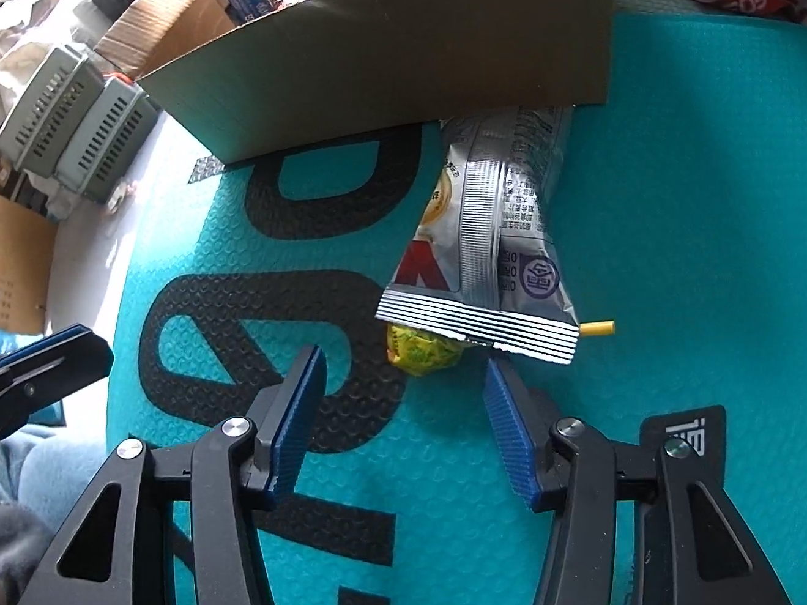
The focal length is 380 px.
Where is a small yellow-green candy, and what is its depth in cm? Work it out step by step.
Location: (424, 352)
Edge pixels: (386, 344), (454, 364)
Apparent size = √((454 - 386)² + (364 - 344)²) = 71 px
Actual size ≈ 2.4 cm
Depth = focal length × actual size / apparent size = 380 × 2.4 / 71 = 12.8 cm
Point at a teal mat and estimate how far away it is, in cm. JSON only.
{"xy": [717, 205], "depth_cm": 11.8}
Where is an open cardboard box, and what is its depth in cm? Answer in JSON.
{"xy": [412, 52], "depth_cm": 13.1}
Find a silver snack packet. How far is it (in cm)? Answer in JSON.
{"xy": [497, 235], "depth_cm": 10.2}
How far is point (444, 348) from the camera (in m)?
0.12
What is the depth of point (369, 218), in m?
0.17
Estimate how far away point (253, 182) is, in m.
0.20
